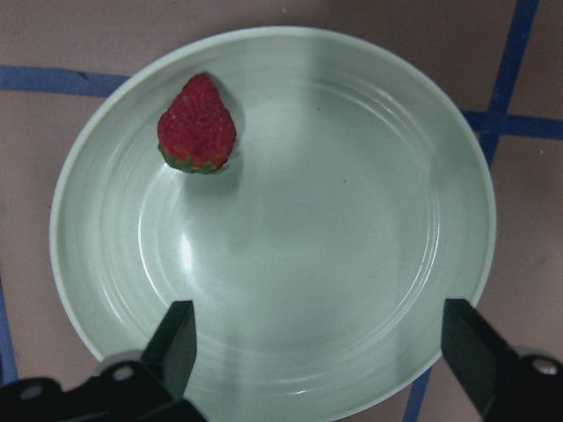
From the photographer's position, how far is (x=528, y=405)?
0.081 m

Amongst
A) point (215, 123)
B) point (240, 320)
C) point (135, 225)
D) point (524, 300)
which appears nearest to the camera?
point (215, 123)

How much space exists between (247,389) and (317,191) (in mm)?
116

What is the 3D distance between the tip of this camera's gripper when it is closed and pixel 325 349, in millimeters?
73

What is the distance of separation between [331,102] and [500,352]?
11.2 cm

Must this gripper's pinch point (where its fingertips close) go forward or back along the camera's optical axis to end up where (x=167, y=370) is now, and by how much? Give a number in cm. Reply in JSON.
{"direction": "back", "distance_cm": 4.8}

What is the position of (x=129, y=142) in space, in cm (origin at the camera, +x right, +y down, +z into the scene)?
(-6.4, -2.7, 16.7)

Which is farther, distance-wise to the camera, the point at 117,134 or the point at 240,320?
the point at 240,320

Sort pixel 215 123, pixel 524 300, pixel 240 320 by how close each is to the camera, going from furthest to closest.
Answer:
pixel 524 300 > pixel 240 320 > pixel 215 123

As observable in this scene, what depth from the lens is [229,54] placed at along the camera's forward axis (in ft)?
0.512

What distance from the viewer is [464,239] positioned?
195 millimetres

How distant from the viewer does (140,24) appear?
0.540ft

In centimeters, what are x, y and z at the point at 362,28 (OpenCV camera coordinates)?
(3.1, -7.6, 17.3)

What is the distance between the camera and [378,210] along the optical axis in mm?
196

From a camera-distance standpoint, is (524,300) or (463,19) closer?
(463,19)

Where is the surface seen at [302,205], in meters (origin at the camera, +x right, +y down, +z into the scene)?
(0.006, -0.002, 0.192)

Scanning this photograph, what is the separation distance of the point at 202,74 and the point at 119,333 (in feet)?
0.416

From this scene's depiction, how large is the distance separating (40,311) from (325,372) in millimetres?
152

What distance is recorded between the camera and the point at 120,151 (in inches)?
6.56

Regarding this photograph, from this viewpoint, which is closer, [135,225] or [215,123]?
[215,123]

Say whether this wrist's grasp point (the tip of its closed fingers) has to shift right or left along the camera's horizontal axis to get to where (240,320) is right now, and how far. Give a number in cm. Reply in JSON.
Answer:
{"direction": "left", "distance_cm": 3.6}

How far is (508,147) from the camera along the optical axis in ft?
0.651

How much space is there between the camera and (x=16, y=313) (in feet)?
0.680

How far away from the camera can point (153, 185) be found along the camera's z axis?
179 millimetres

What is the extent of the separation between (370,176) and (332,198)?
2.0cm

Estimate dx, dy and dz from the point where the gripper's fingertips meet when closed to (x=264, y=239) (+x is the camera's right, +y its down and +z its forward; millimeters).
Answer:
(-23, -24, 38)

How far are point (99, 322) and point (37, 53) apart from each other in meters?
0.119
